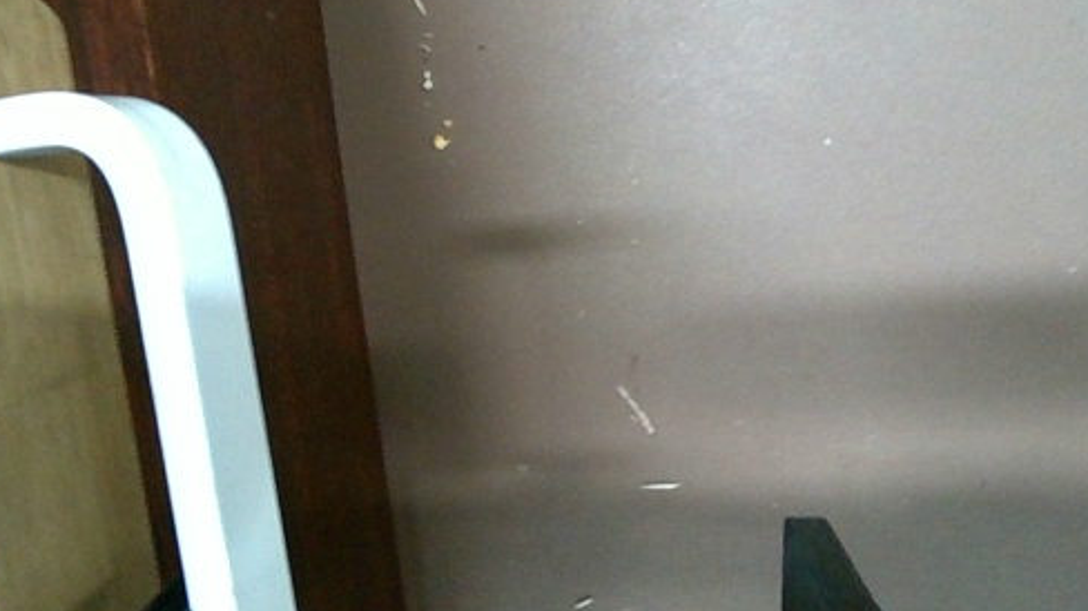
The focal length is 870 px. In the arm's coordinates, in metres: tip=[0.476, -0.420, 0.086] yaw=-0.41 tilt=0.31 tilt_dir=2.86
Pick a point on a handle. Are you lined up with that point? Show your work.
Handle: pixel (201, 406)
Where the gripper would land: (647, 382)
Offset right in the image ≈ -0.022 m
Offset up in the image ≈ 0.044 m (measured parallel to the ground, though from here the point appears below the landing spot)
Image right, in the arm's axes = (cos(yaw), sin(yaw)) = (cos(-0.41), sin(-0.41)) = (0.917, -0.399)
Image up, in the arm's axes = (-sin(yaw), cos(yaw)) = (0.399, 0.917)
Move = offset right × image right + offset up × image up = -0.022 × (0.917, -0.399) + 0.044 × (0.399, 0.917) = (-0.003, 0.049) m
Target = tip + move = (0.476, -0.420) + (-0.003, 0.049) = (0.473, -0.371) m
Length of the move = √((-0.003)² + 0.049²) = 0.049 m
Lined up (within 0.02 m)? 0.049 ≥ 0.02, so no
